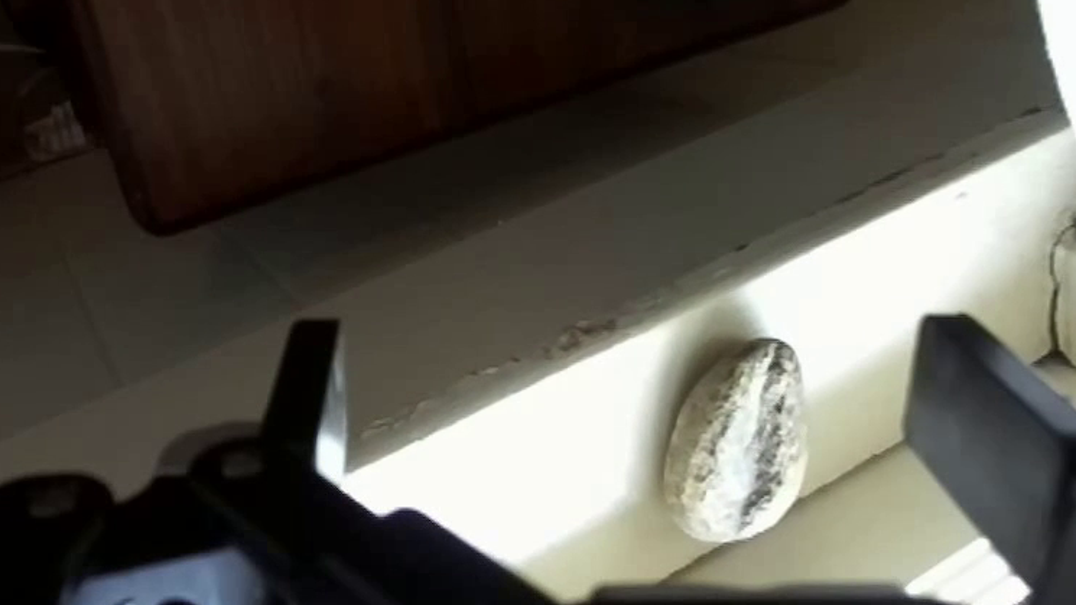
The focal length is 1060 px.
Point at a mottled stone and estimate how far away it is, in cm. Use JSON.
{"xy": [734, 468], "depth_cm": 28.1}
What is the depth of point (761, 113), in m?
0.502
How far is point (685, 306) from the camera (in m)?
0.295
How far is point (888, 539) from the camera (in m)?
0.314
